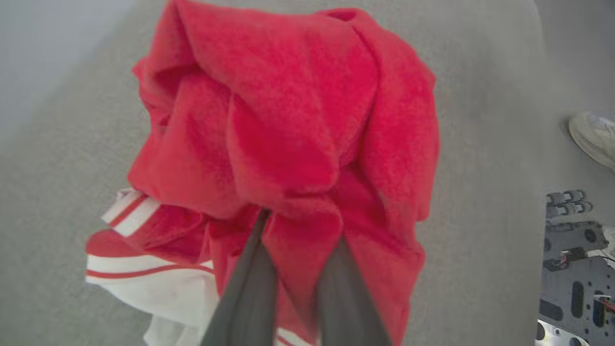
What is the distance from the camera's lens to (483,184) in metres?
0.217

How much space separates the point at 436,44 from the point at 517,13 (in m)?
0.153

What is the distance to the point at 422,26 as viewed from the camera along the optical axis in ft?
0.963

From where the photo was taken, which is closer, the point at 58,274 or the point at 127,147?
the point at 58,274

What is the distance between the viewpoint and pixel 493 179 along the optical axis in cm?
22.0

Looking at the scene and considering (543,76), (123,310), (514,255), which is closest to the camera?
(123,310)

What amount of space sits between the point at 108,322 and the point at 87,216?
0.283 feet

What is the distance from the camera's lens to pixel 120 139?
219 mm

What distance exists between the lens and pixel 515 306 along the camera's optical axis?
0.598ft

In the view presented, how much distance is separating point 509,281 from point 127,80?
1.361ft

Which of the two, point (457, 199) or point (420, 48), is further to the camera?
point (420, 48)

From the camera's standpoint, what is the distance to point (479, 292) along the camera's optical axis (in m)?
0.183

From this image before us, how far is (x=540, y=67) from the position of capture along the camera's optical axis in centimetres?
27.4

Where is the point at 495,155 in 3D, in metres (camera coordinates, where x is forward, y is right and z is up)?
(0.230, 0.188, 0.010)

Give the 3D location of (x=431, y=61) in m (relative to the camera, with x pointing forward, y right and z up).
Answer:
(0.269, 0.145, 0.120)

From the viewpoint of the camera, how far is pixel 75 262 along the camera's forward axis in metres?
0.173

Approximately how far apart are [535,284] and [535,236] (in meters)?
0.042
